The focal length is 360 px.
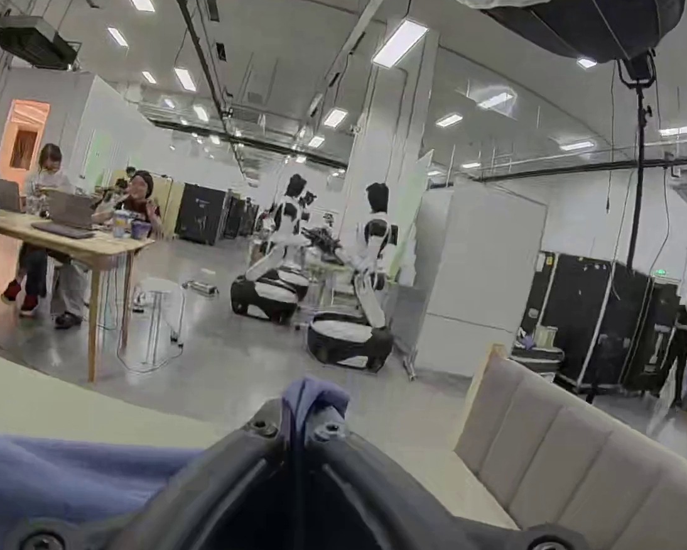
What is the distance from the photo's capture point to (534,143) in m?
7.44

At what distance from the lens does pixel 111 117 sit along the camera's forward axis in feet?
19.17

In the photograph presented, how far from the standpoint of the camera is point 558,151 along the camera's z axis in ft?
24.13

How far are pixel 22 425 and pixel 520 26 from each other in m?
1.59

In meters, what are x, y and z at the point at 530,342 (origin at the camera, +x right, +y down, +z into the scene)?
(1.975, 0.722, 3.439)

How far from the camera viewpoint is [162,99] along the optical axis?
6.98 m

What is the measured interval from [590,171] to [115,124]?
9948 mm

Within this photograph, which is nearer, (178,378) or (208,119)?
(178,378)

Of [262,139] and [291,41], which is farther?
[262,139]

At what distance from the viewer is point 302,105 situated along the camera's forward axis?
25.446ft

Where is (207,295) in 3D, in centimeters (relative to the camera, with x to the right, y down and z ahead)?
(-157.3, 25.6, 394.7)

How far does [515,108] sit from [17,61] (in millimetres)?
10731

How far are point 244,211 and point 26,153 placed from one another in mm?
4974

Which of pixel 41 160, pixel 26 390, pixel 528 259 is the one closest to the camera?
pixel 26 390

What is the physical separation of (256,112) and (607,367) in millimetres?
8303

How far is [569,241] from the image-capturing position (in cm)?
641.7

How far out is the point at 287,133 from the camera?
310.89 inches

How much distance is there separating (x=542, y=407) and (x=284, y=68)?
846.9cm

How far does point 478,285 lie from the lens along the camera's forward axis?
9.948 feet

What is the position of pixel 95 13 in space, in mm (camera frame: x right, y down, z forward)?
(-5076, -5464, 4853)

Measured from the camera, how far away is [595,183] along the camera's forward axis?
591.2cm

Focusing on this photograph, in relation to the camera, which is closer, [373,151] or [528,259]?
[528,259]

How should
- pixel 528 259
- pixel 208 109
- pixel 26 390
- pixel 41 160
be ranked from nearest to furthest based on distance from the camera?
pixel 26 390
pixel 41 160
pixel 528 259
pixel 208 109
